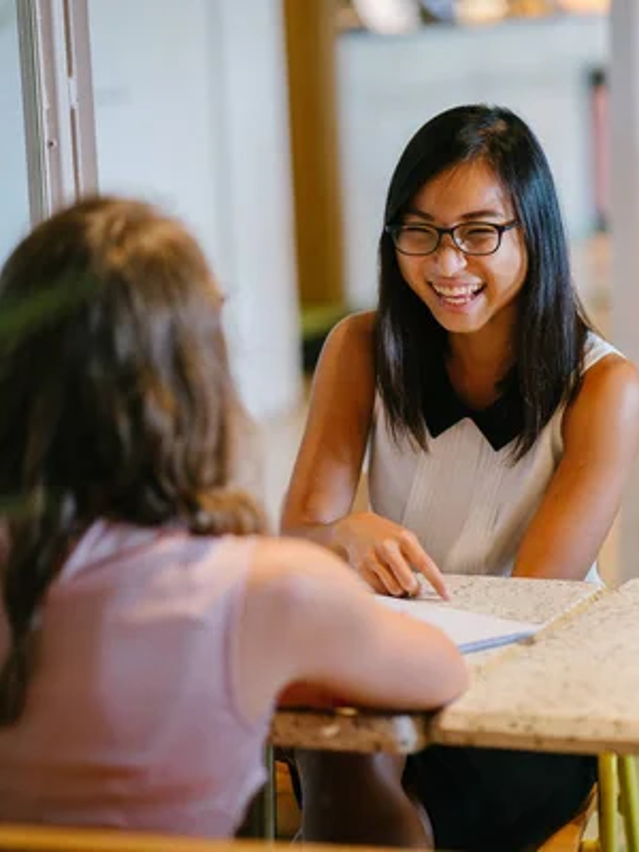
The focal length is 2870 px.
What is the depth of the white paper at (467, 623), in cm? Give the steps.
Opposite edges: (377, 598), (532, 636)
Real size ~ 14.4 cm
Size in the image = sqrt((532 - 377)**2 + (636 - 598)**2) = 160 px
Distance from the camera = focal length * real size / size in the image = 2870 * 14.4 / 160 = 258.3 cm
